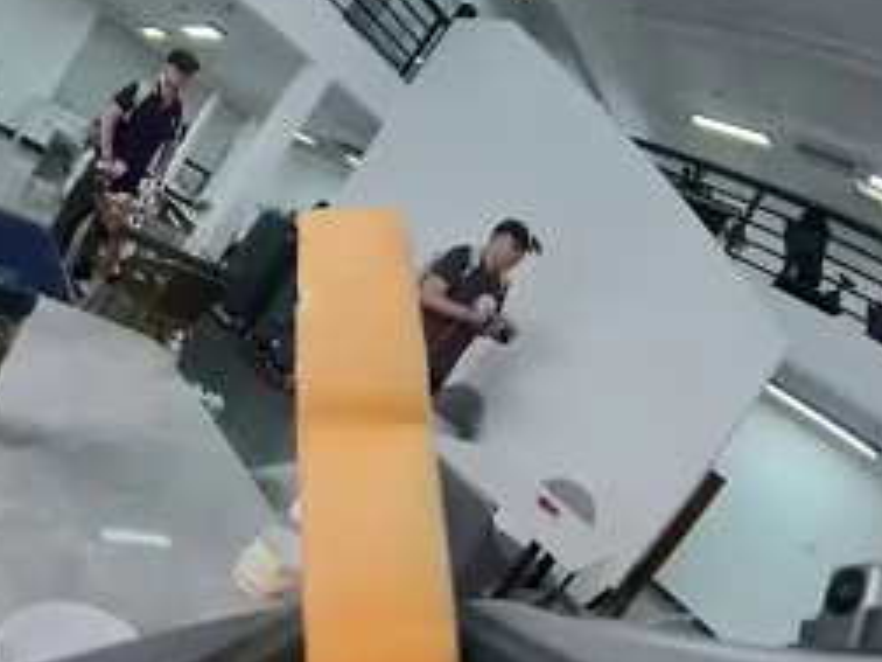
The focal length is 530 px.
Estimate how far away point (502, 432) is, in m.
3.123
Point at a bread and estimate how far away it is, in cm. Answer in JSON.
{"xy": [369, 499], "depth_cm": 9.6}
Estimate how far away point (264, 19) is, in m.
3.719
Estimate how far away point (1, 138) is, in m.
4.870
